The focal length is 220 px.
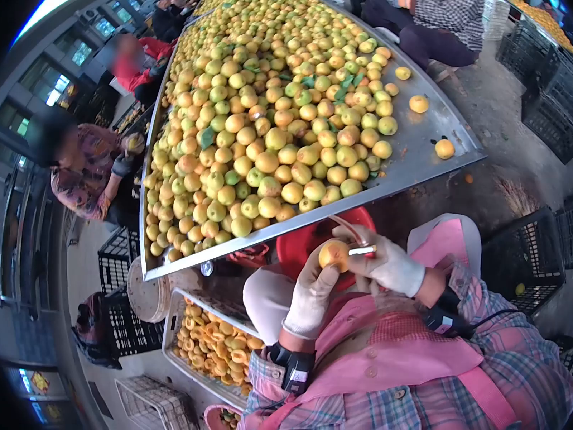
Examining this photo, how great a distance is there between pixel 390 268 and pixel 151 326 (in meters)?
1.340

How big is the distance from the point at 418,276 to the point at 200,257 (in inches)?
19.50

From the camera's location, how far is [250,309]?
17.70 inches

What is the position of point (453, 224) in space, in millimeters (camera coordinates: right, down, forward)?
(345, 20, 361)

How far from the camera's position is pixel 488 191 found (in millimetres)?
662

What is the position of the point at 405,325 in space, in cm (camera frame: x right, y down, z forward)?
(19.9, 18.9, 30.0)

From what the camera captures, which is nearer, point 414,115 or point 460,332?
point 460,332

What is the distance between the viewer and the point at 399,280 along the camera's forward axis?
26.1 centimetres

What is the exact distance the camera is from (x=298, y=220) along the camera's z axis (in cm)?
47.7

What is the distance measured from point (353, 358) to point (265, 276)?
275 millimetres

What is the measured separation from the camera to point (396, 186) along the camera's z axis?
419 millimetres

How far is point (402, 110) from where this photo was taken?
0.508 m

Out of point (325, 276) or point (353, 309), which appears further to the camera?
point (353, 309)

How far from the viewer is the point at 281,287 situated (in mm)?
457

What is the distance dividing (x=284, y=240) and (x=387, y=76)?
664 mm

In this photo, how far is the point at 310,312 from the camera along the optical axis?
0.290 m

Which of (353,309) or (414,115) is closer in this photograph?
(353,309)

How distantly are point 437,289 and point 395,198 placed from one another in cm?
60.5

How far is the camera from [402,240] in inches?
29.88

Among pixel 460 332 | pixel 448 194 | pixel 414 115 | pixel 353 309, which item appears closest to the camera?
pixel 460 332

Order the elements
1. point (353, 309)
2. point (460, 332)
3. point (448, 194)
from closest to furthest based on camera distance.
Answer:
point (460, 332), point (353, 309), point (448, 194)

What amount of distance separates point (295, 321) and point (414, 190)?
76.4cm

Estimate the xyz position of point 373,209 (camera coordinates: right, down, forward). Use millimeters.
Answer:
(334, -23, 801)
